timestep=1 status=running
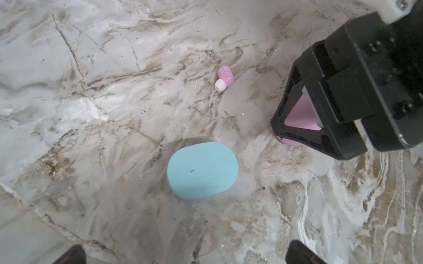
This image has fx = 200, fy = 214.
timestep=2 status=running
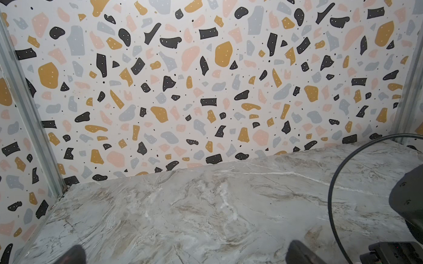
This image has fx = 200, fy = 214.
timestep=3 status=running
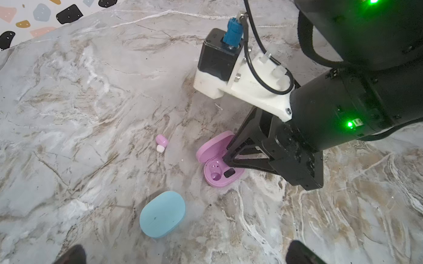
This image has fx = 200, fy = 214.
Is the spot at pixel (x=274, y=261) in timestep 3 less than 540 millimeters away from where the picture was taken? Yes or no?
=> Yes
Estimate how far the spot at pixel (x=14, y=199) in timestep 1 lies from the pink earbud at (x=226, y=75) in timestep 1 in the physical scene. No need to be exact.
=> About 216 millimeters
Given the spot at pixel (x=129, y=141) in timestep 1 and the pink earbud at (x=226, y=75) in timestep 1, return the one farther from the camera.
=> The pink earbud at (x=226, y=75) in timestep 1
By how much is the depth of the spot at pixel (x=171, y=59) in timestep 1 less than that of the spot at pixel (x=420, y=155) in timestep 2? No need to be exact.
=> 475 millimeters
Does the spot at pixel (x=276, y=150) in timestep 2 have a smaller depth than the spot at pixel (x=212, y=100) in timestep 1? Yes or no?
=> No
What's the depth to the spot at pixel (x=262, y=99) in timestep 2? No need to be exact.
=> About 694 millimeters
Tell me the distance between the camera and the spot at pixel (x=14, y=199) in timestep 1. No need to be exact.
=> About 142 millimeters
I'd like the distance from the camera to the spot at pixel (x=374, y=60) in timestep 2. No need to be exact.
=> About 728 millimeters
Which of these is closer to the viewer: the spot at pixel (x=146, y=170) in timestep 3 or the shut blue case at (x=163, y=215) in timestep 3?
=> The shut blue case at (x=163, y=215) in timestep 3
